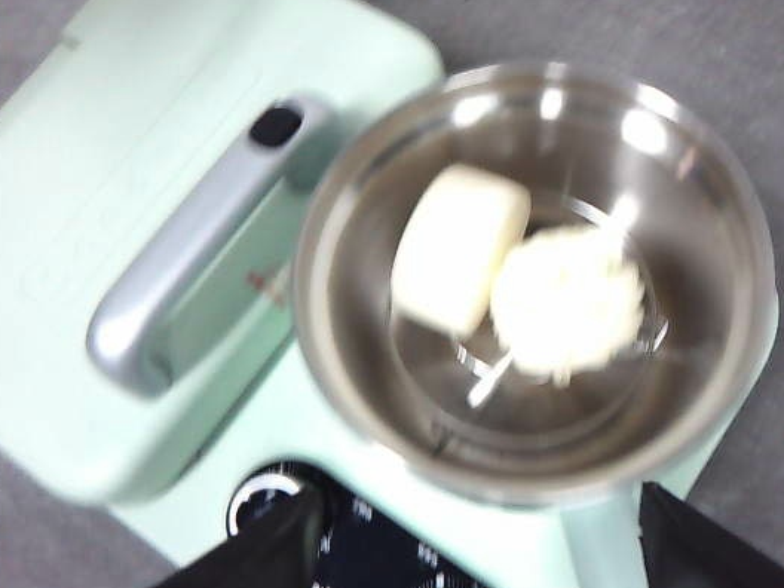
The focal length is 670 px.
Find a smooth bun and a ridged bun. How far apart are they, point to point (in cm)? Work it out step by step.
Smooth bun: pixel (458, 245), depth ~ 23.5 cm
Ridged bun: pixel (569, 303), depth ~ 22.6 cm
Difference in the image plane ~ 4.3 cm
Depth difference = 23.5 - 22.6 = 0.9 cm
Distance = sqrt(difference in the image plane**2 + depth difference**2) = sqrt(4.3**2 + 0.9**2) = 4.4 cm
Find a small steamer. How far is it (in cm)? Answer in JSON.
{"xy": [530, 275], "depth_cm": 22.9}
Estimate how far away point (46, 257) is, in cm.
29.0
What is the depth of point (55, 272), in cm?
28.7
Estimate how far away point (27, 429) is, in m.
0.271
